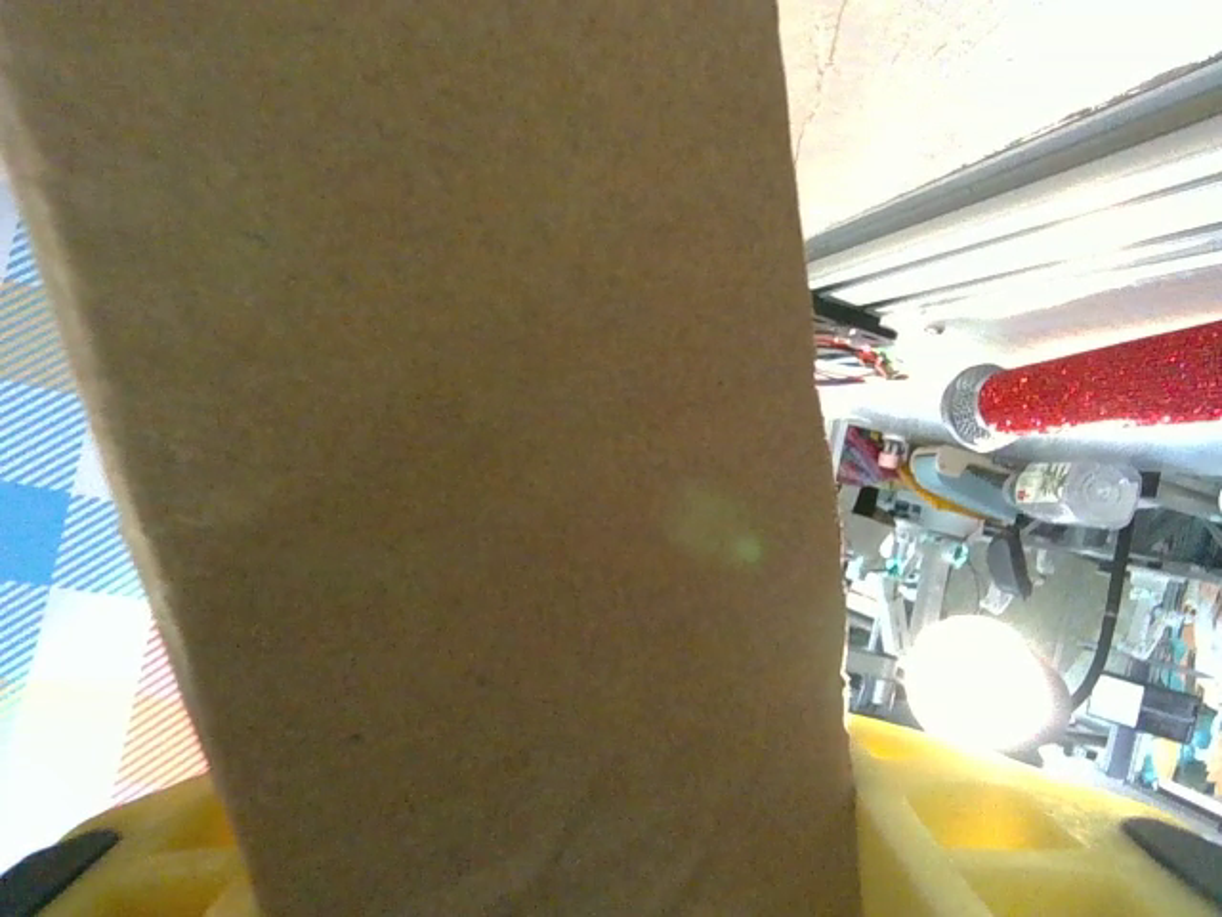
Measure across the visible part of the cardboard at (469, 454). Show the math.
True size ≈ 5.6 cm
Edges: (110, 472), (819, 438)
Size in pixels = √((819 - 110)² + (472 - 438)²) = 710 px
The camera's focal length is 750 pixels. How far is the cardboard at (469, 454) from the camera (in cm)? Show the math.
Distance = focal length · true size / size in pixels = 750 · 5.6 / 710 = 5.9 cm
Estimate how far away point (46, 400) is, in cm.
66.6
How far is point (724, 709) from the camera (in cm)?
6.8
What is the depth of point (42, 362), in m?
0.664
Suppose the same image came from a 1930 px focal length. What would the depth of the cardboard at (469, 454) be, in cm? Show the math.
Distance = focal length · true size / size in pixels = 1930 · 5.6 / 710 = 15.2 cm
